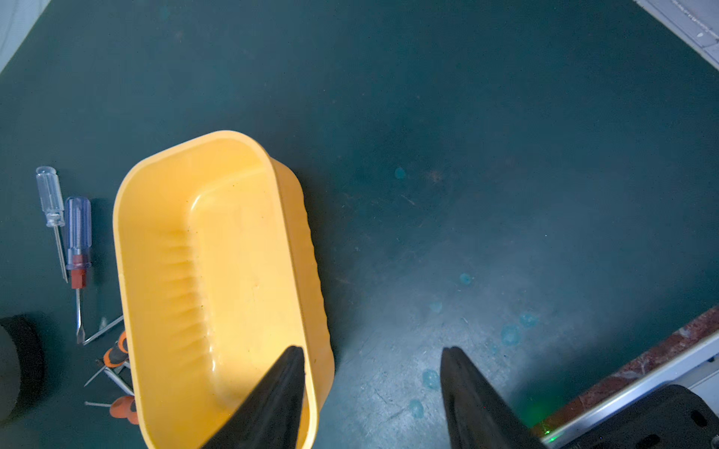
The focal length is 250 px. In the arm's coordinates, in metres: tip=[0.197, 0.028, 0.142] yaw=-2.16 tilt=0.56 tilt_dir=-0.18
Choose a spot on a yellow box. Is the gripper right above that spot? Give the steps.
Yellow box: at (221, 292)
Where the gripper would land: (404, 289)
Offset right in the picture ≈ -0.195 m
Offset up in the picture ≈ -0.012 m
Picture right, in the arm's axes = (cos(yaw), sin(yaw)) = (cos(-2.16), sin(-2.16)) = (-0.556, -0.831)
Picture up, in the arm's axes = (-sin(yaw), cos(yaw)) = (0.831, -0.556)
Move = offset right * picture right + offset up * picture up = -0.195 * (-0.556, -0.831) + (-0.012) * (0.831, -0.556) = (0.098, 0.169) m
Goal = tip + move = (0.197, 0.028) + (0.098, 0.169) = (0.295, 0.197) m
Distance to move = sqrt(0.098^2 + 0.169^2) = 0.195 m
Lined up (within 0.02 m)? 0.195 >= 0.02, so no
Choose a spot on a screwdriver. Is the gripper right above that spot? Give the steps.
Screwdriver: at (76, 203)
Where the gripper would land: (404, 289)
Offset right in the picture ≈ -0.404 m
Offset up in the picture ≈ 0.080 m
Picture right, in the arm's axes = (cos(yaw), sin(yaw)) = (cos(-2.16), sin(-2.16)) = (-0.556, -0.831)
Picture up, in the arm's axes = (-sin(yaw), cos(yaw)) = (0.831, -0.556)
Move = offset right * picture right + offset up * picture up = -0.404 * (-0.556, -0.831) + 0.080 * (0.831, -0.556) = (0.291, 0.291) m
Goal = tip + move = (0.197, 0.028) + (0.291, 0.291) = (0.488, 0.319) m
Distance to move = sqrt(0.291^2 + 0.291^2) = 0.412 m
Lined up (within 0.02 m)? 0.412 >= 0.02, so no
